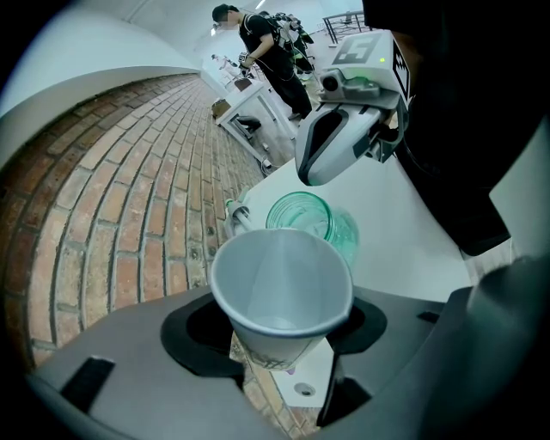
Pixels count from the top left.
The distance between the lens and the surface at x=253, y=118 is 1900 mm.
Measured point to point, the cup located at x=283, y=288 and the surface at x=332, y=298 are 37 mm apart.
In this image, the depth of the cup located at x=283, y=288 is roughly 95 mm.
